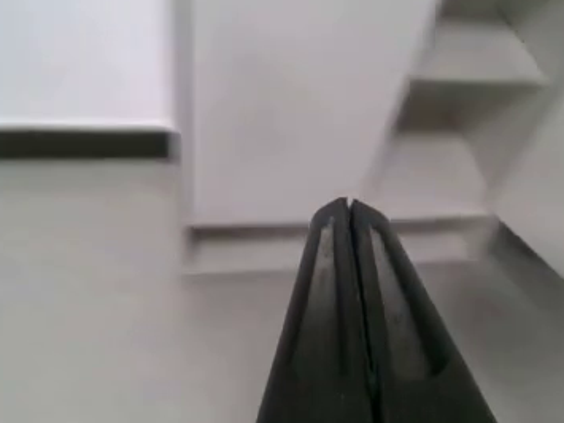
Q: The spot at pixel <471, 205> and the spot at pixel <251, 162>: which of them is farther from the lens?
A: The spot at pixel <471, 205>
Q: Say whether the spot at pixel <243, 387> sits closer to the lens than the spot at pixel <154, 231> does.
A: Yes
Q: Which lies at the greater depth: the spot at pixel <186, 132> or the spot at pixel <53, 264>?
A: The spot at pixel <53, 264>
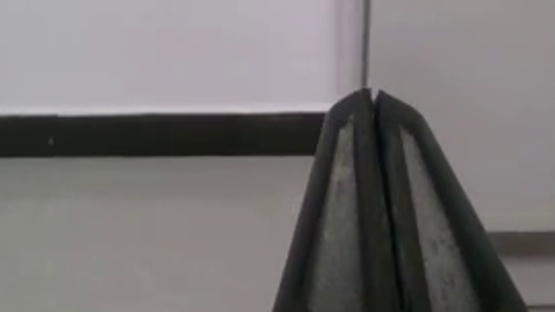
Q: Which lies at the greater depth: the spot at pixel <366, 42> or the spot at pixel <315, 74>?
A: The spot at pixel <315, 74>
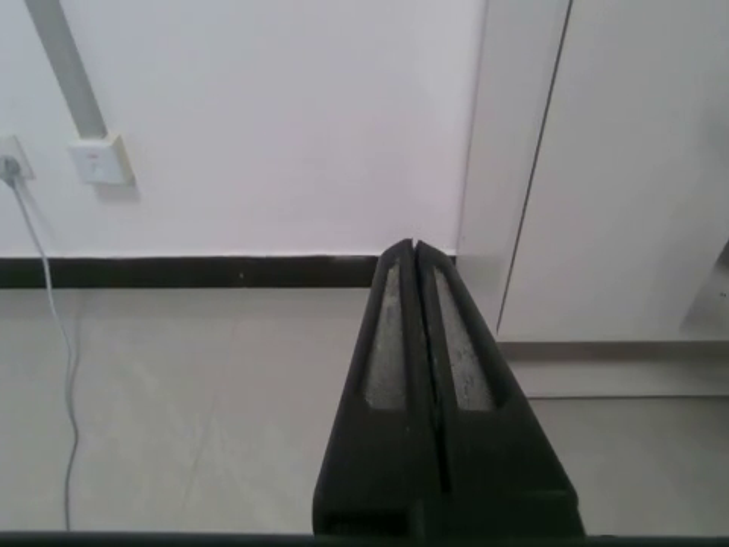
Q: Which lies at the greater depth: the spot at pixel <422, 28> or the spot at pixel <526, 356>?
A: The spot at pixel <526, 356>
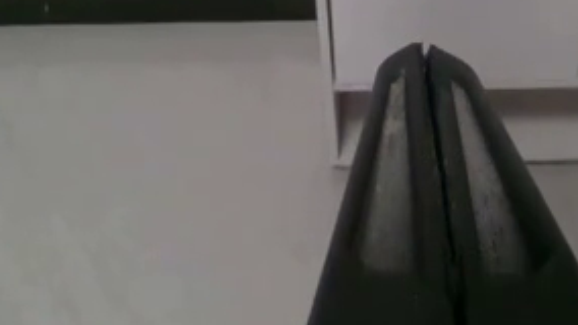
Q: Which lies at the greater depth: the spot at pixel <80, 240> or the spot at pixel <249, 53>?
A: The spot at pixel <249, 53>
